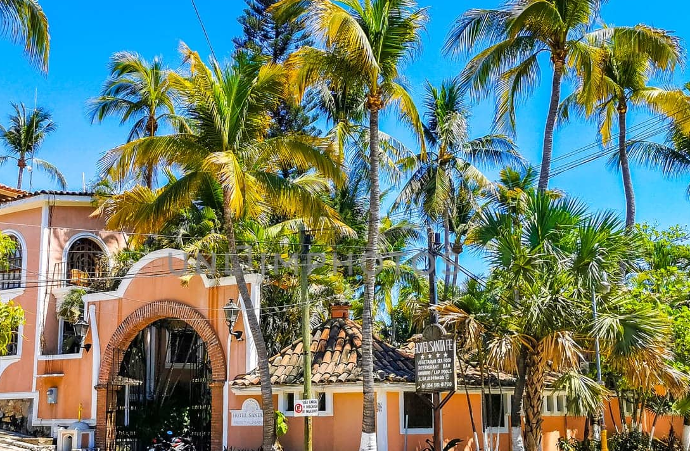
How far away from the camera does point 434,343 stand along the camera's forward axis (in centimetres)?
1789

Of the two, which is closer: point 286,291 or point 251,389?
point 251,389

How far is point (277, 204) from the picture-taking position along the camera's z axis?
2046cm

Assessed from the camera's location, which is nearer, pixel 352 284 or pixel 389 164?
pixel 389 164

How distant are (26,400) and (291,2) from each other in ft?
54.8

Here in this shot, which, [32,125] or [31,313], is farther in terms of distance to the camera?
[32,125]

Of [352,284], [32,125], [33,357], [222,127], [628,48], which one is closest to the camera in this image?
[222,127]

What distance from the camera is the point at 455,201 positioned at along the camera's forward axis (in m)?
28.5

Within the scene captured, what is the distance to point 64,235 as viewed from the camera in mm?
29420

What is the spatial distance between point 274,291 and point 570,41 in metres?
11.3

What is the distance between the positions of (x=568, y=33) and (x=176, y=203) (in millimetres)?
11101

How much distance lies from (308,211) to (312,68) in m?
3.52

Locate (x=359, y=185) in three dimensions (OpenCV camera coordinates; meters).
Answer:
(0.55, -1.55, 31.88)

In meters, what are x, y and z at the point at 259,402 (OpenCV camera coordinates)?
(-2.25, 4.66, 21.37)

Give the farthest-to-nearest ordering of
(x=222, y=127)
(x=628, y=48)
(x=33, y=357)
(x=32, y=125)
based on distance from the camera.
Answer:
(x=32, y=125) → (x=33, y=357) → (x=628, y=48) → (x=222, y=127)

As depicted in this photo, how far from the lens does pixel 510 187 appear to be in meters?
23.0

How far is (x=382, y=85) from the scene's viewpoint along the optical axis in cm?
1925

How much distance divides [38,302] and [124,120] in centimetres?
797

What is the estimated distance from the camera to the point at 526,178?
21.8 metres

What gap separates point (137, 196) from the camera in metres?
20.7

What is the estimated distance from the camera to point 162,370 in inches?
1067

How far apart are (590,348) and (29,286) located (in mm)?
19138

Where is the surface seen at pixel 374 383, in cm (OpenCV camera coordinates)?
(70, 372, 1922)
